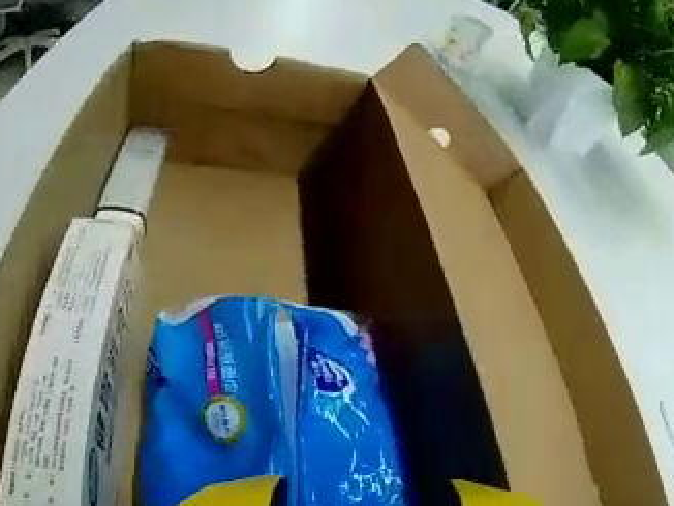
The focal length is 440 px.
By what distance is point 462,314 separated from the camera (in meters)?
0.149

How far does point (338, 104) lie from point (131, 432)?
0.223 meters

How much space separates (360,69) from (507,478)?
19.13 inches

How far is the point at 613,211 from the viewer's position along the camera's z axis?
492 millimetres

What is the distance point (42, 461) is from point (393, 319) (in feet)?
0.472

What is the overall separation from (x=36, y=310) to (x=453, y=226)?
0.187 m

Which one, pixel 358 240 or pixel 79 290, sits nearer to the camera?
pixel 79 290

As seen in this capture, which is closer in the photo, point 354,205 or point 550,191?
point 354,205

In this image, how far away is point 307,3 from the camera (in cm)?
64.2

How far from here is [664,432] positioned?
26.0cm

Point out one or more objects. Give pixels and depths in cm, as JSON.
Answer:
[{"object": "long white carton", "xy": [67, 378], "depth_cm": 11.2}, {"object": "potted plant", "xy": [615, 27], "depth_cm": 39.1}, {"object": "open brown shoe box", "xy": [201, 100], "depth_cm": 25.3}, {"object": "blue soft pack", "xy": [273, 420], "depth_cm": 13.8}]

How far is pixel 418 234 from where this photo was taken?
0.590 feet

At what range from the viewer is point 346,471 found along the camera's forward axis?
137 millimetres

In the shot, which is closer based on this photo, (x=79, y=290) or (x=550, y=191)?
(x=79, y=290)

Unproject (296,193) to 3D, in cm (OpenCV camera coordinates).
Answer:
(-2.8, -4.1, 30.0)

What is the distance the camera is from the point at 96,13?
42.6cm

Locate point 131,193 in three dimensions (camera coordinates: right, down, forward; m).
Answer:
(-0.110, -0.033, 0.215)

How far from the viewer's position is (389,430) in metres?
0.154
